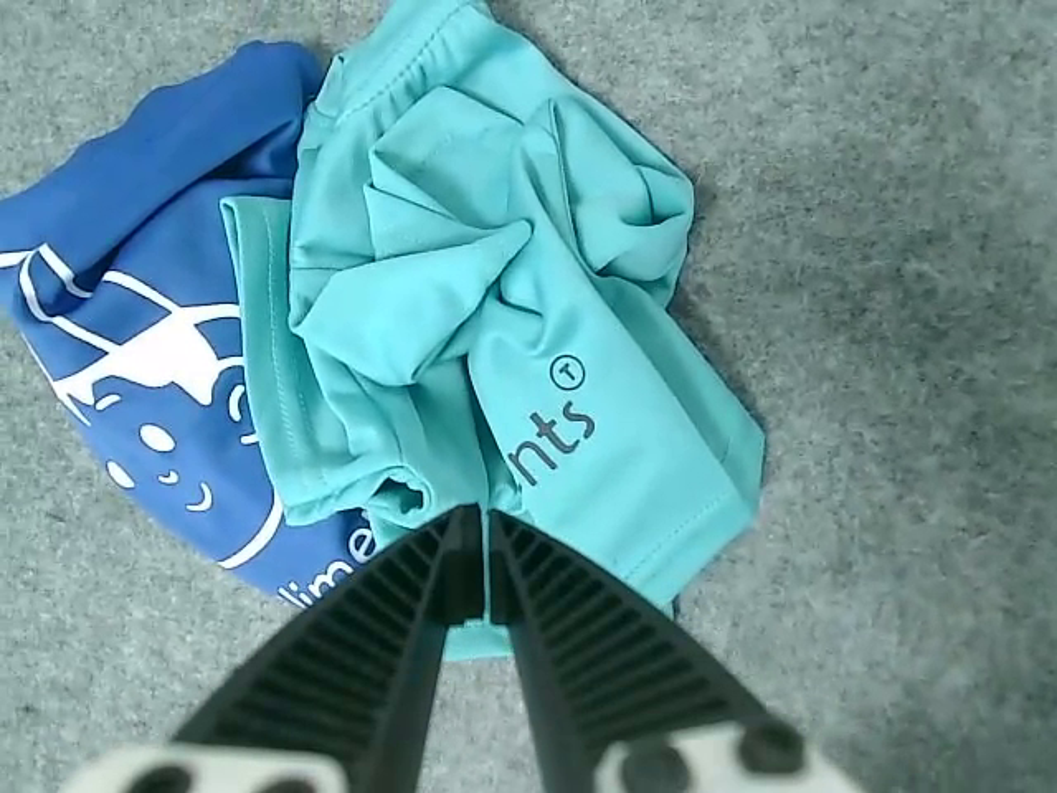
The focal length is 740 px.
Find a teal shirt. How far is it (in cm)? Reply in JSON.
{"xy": [464, 339], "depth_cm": 23.5}
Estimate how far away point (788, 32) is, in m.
0.254
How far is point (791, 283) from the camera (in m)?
0.256
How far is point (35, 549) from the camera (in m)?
0.305
